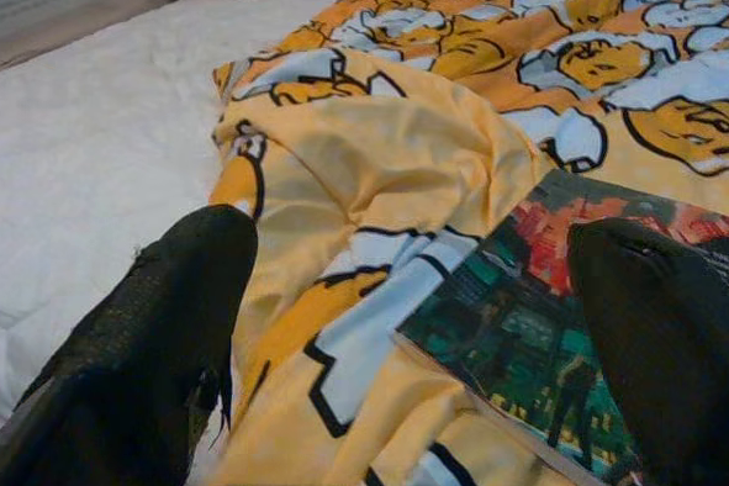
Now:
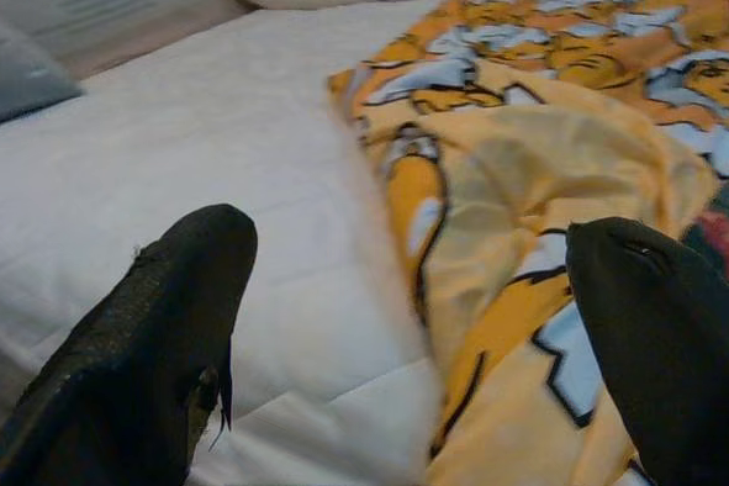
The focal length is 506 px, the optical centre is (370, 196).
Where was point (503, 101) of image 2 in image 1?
[368, 92]
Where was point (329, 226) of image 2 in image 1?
hidden
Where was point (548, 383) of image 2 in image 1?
[311, 392]
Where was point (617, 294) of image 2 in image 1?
on the gripper
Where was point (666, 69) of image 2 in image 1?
[541, 52]
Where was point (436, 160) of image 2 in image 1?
[258, 160]
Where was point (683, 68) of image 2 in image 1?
[559, 50]
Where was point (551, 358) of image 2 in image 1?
[320, 367]
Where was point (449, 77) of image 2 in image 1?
[318, 67]
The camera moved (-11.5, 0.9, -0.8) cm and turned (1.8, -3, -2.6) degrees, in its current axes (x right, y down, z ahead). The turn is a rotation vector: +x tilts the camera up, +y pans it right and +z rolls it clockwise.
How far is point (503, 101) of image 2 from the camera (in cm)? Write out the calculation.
Same point in image 1: (368, 92)
Lens distortion: small
Without the rotation = (368, 92) rotated by (-1.8, 3, 2.6) degrees = (399, 109)
Disparity in x = 399 - 503 = -104 px
Pixels from centre = 399 - 370 = 29 px
Depth = (focal length * move right - pixels from centre * move ahead) / disparity = (506 * (-11.5) - 29 * (-0.8)) / (-104) = (-5819 - (-23.2)) / (-104) = -5795.8 / (-104) = 55.7 cm
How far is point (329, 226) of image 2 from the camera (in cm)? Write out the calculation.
Same point in image 1: hidden, so can't triangulate
Depth by eye: about 48.9 cm
